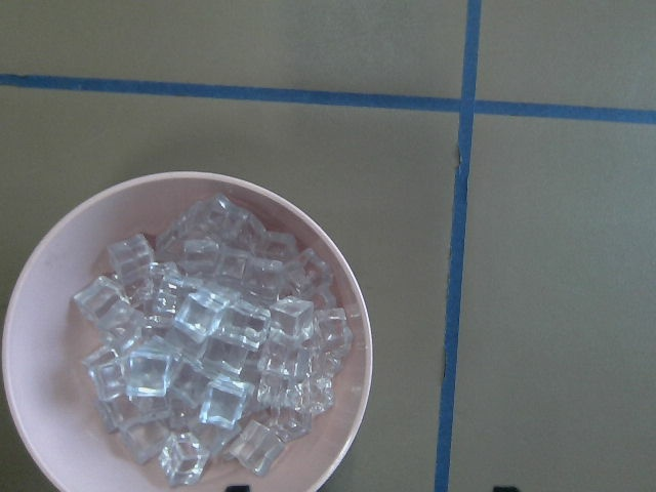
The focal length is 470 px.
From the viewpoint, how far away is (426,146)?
0.351 m

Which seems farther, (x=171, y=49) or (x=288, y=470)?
(x=171, y=49)

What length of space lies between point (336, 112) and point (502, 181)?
0.133 m

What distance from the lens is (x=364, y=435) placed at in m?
0.352

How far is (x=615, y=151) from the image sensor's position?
0.349 meters

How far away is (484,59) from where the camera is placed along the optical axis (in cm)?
35.1

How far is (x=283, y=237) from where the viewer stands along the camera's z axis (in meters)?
0.303

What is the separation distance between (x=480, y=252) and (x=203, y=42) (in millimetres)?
259

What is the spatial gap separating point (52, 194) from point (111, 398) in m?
0.166

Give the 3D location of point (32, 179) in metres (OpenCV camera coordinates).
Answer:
(-0.224, -0.049, 0.357)

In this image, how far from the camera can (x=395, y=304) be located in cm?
35.1

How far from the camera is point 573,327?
0.350 m

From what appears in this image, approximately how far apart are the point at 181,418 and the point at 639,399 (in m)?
0.326

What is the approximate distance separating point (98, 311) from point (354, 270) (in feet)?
0.572

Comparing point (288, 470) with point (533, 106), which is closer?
point (288, 470)

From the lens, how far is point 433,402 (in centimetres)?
35.1

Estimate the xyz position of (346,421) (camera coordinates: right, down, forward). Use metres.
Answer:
(0.010, 0.099, 0.265)

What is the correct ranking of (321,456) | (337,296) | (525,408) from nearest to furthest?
(321,456)
(337,296)
(525,408)

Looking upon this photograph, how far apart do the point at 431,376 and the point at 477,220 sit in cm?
12.0

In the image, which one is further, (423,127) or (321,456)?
(423,127)

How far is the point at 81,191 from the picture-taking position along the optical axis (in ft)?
1.170

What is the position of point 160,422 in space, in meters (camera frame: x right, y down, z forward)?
(-0.108, 0.115, 0.304)

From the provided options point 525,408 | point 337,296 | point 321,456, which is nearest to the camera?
point 321,456
